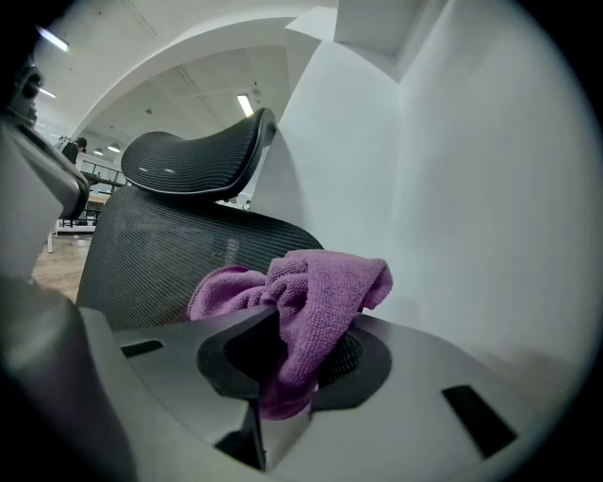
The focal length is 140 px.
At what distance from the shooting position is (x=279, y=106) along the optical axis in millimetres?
2236

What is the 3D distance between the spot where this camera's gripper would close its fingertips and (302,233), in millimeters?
70

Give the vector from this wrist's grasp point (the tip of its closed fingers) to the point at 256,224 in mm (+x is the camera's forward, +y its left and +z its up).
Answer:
(57, 42, 67)

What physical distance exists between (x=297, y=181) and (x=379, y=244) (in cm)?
13.7

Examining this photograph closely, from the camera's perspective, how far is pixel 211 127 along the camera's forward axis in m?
3.007

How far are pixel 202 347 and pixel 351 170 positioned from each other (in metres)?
0.223

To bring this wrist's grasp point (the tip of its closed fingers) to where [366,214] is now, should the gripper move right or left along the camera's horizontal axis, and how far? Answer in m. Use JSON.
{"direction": "right", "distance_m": 0.097}

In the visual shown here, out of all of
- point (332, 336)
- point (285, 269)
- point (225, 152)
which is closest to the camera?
point (332, 336)

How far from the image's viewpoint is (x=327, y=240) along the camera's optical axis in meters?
0.178

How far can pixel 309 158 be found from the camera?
18.4 centimetres

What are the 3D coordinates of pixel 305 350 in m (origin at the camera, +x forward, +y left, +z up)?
(0.063, -0.004, -0.060)

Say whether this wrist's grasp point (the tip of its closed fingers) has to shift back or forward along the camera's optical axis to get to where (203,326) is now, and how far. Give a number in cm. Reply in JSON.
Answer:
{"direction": "back", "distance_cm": 4.9}

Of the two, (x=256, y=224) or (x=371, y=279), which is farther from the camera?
(x=256, y=224)

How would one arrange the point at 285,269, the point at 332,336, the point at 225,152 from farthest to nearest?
the point at 225,152, the point at 285,269, the point at 332,336

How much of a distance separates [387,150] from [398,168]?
0.110 ft

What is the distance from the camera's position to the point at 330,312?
66 millimetres

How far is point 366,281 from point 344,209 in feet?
0.391

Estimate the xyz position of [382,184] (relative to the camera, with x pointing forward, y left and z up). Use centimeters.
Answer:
(17.6, -11.8, 7.2)

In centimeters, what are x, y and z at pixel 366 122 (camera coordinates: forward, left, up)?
(17.6, -10.7, 17.9)

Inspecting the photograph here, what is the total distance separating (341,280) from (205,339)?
7.4 centimetres

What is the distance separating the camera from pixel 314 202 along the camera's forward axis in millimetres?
180

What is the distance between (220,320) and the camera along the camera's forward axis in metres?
0.067

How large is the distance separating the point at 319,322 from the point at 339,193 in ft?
0.515

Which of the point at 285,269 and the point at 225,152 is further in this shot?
the point at 225,152

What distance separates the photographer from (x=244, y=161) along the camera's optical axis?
0.133 meters

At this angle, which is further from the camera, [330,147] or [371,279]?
[330,147]

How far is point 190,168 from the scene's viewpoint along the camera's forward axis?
168 millimetres
